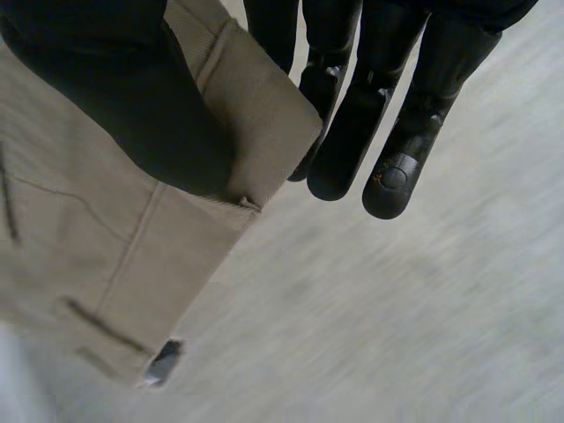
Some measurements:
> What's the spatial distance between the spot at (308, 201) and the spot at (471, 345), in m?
Approximately 0.316 meters.
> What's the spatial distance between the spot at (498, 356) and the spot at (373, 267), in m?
Approximately 0.209 meters.
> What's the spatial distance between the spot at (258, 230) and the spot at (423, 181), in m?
Approximately 0.279 meters.
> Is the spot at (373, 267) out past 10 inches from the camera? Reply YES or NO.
YES
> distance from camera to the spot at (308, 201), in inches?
The camera is 22.2 inches from the spot at (308, 201).
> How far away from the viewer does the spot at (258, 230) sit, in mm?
It's about 548 millimeters away.
